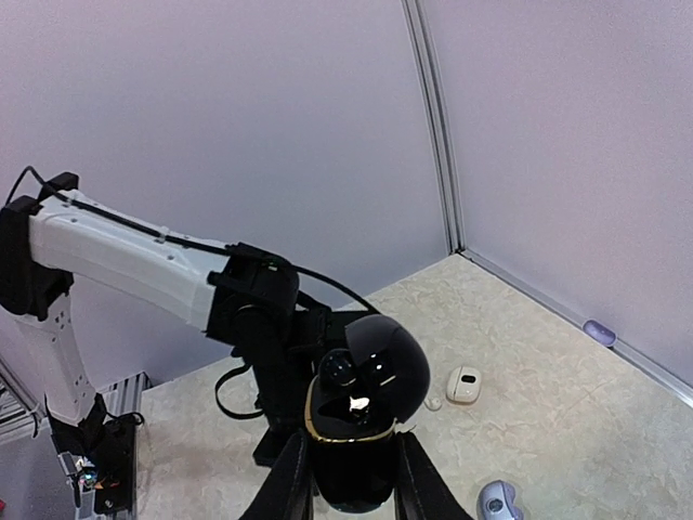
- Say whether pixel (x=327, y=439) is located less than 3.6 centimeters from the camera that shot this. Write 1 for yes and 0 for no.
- 0
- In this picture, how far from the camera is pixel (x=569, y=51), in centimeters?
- Close to 36.0 centimeters.
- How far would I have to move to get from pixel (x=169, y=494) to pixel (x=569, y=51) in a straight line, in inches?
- Looks like 31.2 inches.
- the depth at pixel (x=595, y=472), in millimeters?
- It's roughly 297 millimeters from the lens.
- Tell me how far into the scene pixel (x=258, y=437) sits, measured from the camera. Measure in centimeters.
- Somewhere near 47.3 centimeters.
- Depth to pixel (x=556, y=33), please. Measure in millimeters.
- Depth: 363 millimeters.
